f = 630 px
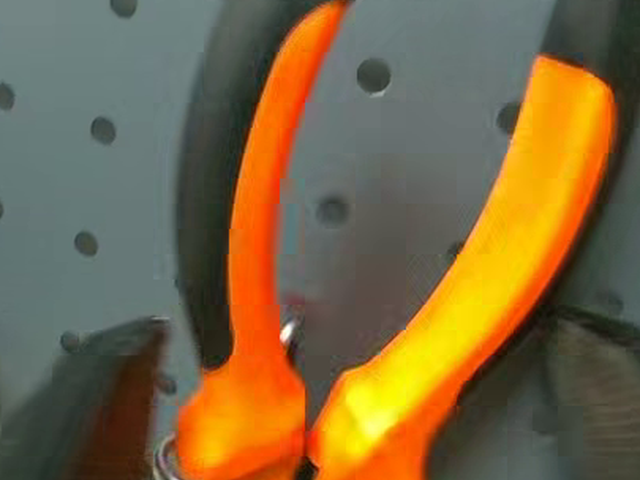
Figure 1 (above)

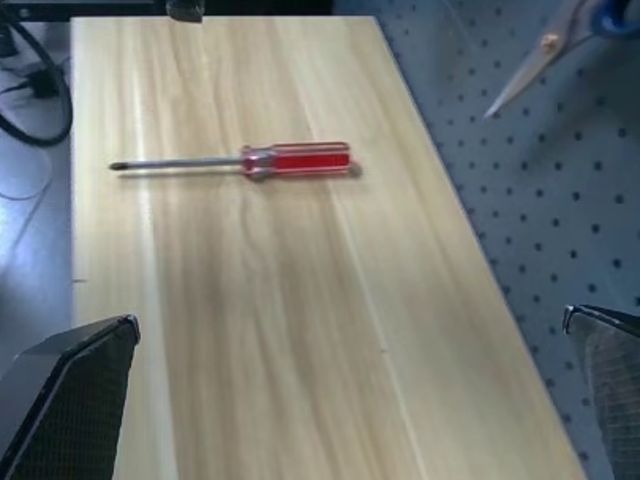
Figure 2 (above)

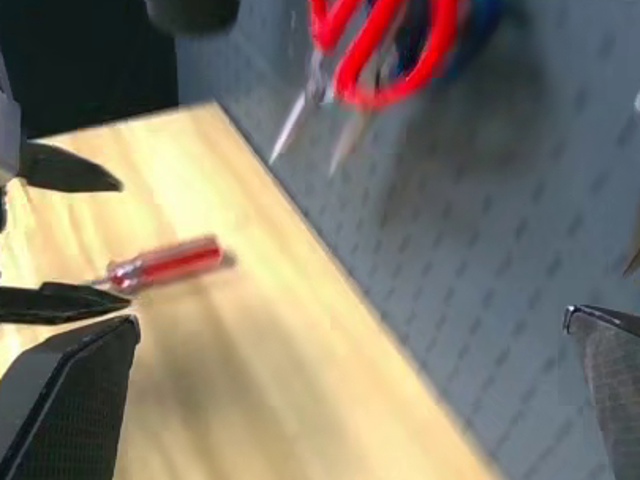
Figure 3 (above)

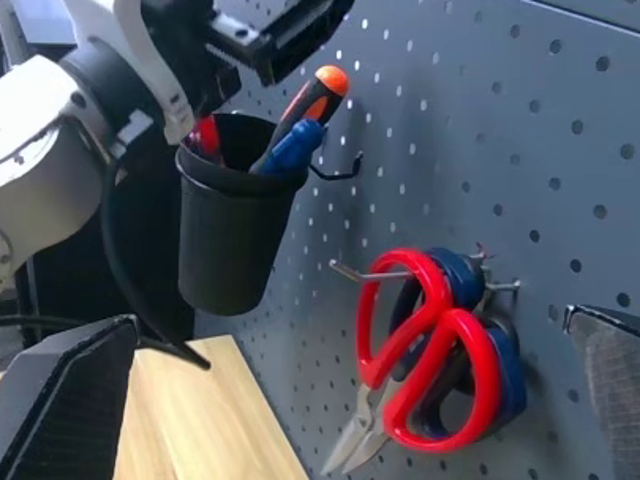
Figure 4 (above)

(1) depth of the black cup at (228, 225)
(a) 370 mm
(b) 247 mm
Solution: a
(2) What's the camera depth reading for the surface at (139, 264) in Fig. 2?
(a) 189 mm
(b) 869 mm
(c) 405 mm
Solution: c
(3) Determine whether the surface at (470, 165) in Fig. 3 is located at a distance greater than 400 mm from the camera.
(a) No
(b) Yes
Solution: a
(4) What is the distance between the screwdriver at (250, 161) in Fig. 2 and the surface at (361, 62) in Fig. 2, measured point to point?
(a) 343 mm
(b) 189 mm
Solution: b
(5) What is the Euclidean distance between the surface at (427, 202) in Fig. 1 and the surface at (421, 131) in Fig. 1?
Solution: 12 mm
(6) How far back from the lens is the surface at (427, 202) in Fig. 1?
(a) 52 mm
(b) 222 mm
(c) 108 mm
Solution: c
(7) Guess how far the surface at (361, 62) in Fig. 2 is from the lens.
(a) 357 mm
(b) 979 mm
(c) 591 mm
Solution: c
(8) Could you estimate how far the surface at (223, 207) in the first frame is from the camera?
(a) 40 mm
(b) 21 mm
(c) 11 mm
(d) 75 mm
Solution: d
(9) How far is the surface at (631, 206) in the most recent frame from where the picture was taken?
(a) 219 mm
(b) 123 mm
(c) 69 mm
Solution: a
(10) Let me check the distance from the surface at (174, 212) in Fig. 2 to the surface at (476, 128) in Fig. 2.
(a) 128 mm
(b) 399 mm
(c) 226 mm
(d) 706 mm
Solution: c
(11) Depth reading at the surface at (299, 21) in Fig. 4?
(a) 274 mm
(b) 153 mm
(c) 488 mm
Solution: a
